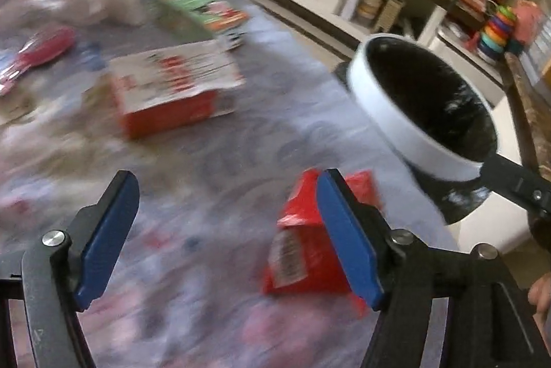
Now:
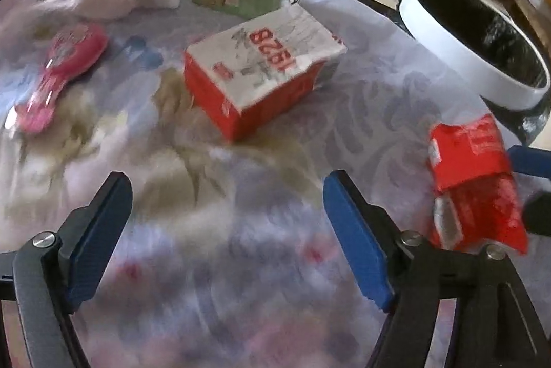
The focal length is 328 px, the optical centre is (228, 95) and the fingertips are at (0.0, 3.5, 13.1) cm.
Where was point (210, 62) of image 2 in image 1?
[122, 74]
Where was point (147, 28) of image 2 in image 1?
[107, 38]
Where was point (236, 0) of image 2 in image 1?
[182, 28]
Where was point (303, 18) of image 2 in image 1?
[217, 52]
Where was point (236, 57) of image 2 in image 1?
[144, 74]
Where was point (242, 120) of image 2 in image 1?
[130, 123]
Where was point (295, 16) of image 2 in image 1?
[211, 50]
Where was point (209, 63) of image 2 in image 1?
[121, 74]
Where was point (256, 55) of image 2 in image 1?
[161, 75]
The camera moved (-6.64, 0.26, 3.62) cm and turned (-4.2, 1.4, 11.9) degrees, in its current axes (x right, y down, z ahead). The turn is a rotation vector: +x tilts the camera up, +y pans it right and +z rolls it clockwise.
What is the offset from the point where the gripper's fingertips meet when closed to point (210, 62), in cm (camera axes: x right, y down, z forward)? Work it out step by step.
Same point in image 1: (122, 74)
Lens distortion: small
Without the rotation = (122, 74) rotated by (4.2, -1.4, -11.9) degrees = (108, 73)
Disparity in x = 108 - 210 = -102 px
Pixels from centre = 108 - 228 = -120 px
Depth = (focal length · move right - pixels from centre · move ahead) / disparity = (328 · (-6.64) - (-120) · 3.62) / (-102) = (-2177.92 - (-434.4)) / (-102) = -1743.52 / (-102) = 17.1 cm
Right of the camera = (x - centre x) · depth / focal length = (210 - 228) · 17.1 / 328 = -0.9 cm
Down from the camera = (y - centre y) · depth / focal length = (62 - 95) · 17.1 / 328 = -1.7 cm
Offset = (right, down, depth) - fingertips = (-0.9, -1.7, 17.1) - (0.0, 3.5, 13.1) = (-0.9, -5.2, 4.0) cm
Between the fingers? no
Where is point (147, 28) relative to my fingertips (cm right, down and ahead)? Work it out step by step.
Same point in image 1: (107, 38)
Lens distortion: too large to triangulate
Depth by eye ≈ 22.7 cm
Right of the camera ≈ -5.8 cm
Down from the camera ≈ -4.8 cm
Offset = (right, down, depth) - fingertips = (-5.8, -4.8, 22.7) - (0.0, 3.5, 13.1) = (-5.8, -8.3, 9.6) cm
Between the fingers? no
